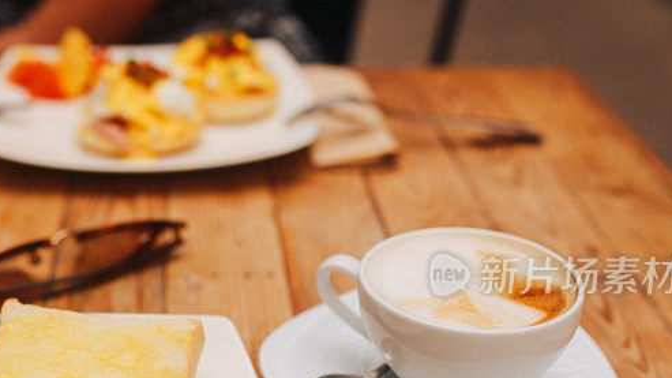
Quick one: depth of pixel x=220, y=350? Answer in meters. Around 0.546 m.
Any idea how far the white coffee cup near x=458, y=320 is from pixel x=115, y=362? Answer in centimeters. Around 14.9 cm.
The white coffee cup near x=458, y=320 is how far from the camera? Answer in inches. Around 20.0 in.
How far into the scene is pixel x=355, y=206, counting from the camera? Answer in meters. Around 0.765 m.
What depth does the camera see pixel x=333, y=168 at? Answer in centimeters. Around 82.3 cm.
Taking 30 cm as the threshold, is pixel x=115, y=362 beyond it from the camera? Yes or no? Yes.
